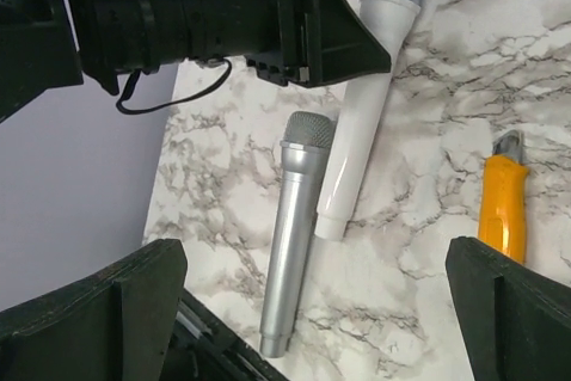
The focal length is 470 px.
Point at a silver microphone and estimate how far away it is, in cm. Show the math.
Position in the image: (292, 221)
Edges: (264, 356), (312, 113)
Size in pixels = √((312 − 264)² + (356 − 113)²) = 248 px
Real size ≈ 23.3 cm
Distance from the camera = focal length × real size / size in pixels = 470 × 23.3 / 248 = 44.2 cm
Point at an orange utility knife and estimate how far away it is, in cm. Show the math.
Position in the image: (504, 207)
Edges: (480, 195), (524, 197)
Size in pixels = √((524 − 480)² + (197 − 195)²) = 44 px
Real size ≈ 2.7 cm
Distance from the camera = focal length × real size / size in pixels = 470 × 2.7 / 44 = 28.8 cm
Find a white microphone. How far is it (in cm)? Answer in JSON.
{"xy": [355, 136], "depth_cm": 39.5}
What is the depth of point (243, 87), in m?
0.581
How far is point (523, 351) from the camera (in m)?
0.091
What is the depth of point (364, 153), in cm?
40.1
